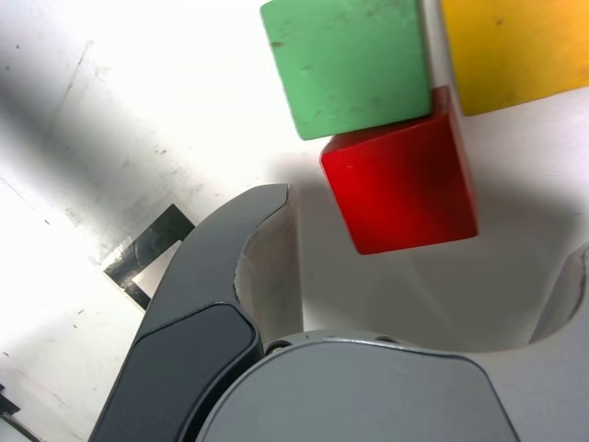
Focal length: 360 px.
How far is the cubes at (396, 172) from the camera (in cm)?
11.7
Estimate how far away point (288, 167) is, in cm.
16.7
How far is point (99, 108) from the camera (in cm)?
18.7
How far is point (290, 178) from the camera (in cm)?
17.0
